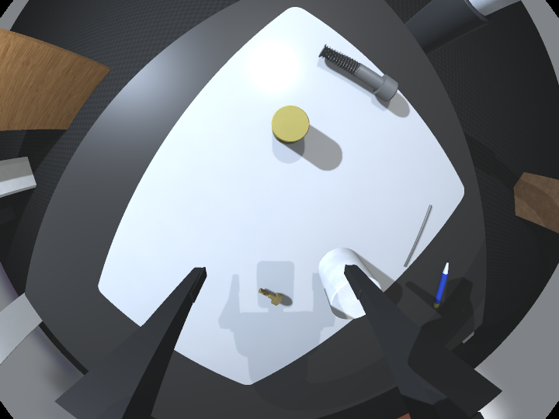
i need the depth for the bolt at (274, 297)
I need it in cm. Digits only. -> 22
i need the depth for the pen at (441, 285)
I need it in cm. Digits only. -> 23
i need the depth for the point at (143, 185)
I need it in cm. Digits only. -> 19
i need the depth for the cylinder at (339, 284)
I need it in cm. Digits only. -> 16
